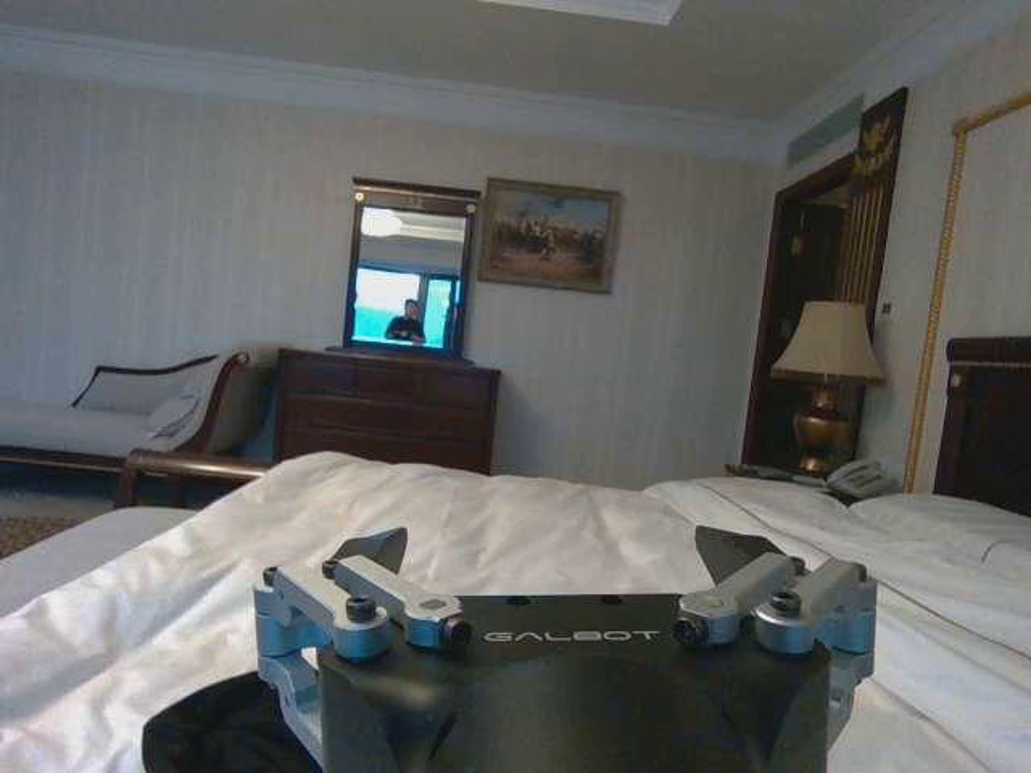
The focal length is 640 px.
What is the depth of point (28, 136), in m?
3.465
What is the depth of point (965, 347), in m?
2.018
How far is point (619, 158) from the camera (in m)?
3.659
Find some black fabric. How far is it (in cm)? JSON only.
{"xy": [227, 728], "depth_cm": 53.0}
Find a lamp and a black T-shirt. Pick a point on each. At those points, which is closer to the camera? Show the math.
Lamp: at (828, 353), depth ≈ 241.8 cm
Black T-shirt: at (403, 329), depth ≈ 364.3 cm
Depths: 241.8 < 364.3
Answer: lamp
